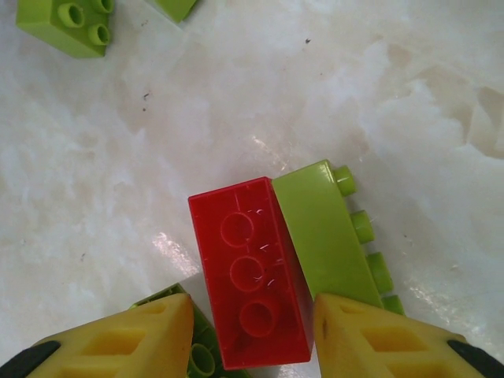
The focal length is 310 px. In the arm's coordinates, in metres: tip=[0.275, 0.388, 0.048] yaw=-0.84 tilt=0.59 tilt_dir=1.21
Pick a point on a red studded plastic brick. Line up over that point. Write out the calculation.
Red studded plastic brick: pixel (250, 276)
Where the gripper would land: (267, 296)
Error right in the picture ≈ -0.006 m
Error up in the picture ≈ 0.007 m
Picture right, in the arm's axes = (cos(yaw), sin(yaw)) = (cos(-0.84), sin(-0.84)) = (0.667, -0.745)
Picture up, in the arm's axes = (-sin(yaw), cos(yaw)) = (0.745, 0.667)
Move = error right · picture right + error up · picture up = -0.006 · (0.667, -0.745) + 0.007 · (0.745, 0.667) = (0.001, 0.009) m
New position = tip + move = (0.275, 0.388) + (0.001, 0.009) = (0.276, 0.397) m
Distance to move = √(0.001² + 0.009²) = 0.009 m
Lined up to begin with (within 0.02 m)? 0.009 < 0.02, so yes
